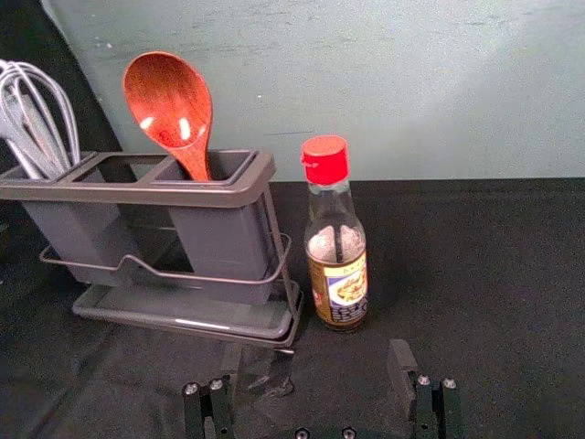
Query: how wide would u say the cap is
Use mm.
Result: Around 29 millimeters.
